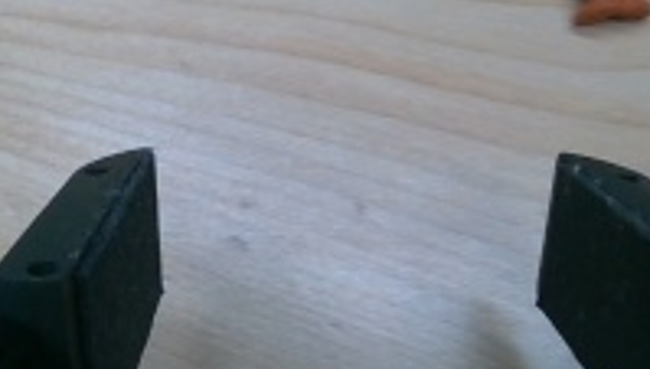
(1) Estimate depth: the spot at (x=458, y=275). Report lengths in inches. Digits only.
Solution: 4.8
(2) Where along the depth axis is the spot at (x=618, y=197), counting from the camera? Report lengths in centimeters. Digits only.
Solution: 8.3
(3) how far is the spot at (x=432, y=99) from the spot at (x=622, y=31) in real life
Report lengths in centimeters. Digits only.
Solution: 4.5
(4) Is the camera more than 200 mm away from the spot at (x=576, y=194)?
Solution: No
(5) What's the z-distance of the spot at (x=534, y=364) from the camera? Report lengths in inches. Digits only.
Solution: 4.5
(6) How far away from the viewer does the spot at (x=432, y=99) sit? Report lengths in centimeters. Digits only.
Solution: 14.0
